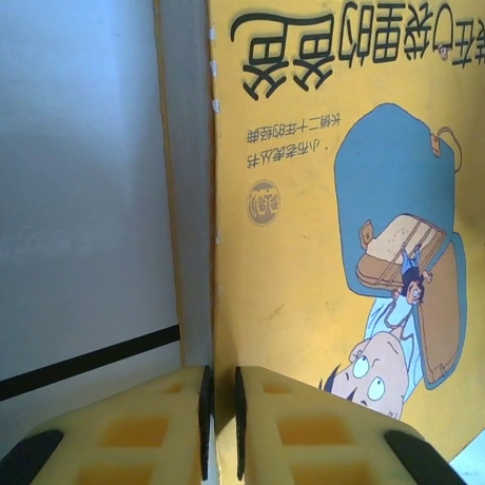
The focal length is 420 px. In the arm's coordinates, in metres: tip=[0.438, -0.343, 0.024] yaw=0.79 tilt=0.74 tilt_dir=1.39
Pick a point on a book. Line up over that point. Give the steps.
Book: at (360, 90)
Going straight down, the gripper lands at: (222, 386)
Gap right in the image ≈ 0.031 m
Gap up in the image ≈ 0.068 m
Image right, in the arm's axes = (cos(yaw), sin(yaw)) = (cos(0.79), sin(0.79)) = (0.704, 0.710)
Image up, in the arm's axes = (-sin(yaw), cos(yaw)) = (-0.710, 0.704)
Move = gap right * image right + gap up * image up = 0.031 * (0.704, 0.710) + 0.068 * (-0.710, 0.704) = (-0.026, 0.070) m
Target = tip + move = (0.438, -0.343) + (-0.026, 0.070) = (0.412, -0.273) m
Distance to move = sqrt((-0.026)^2 + 0.070^2) = 0.075 m
Already lined up (within 0.02 m)? 0.075 >= 0.02, so no
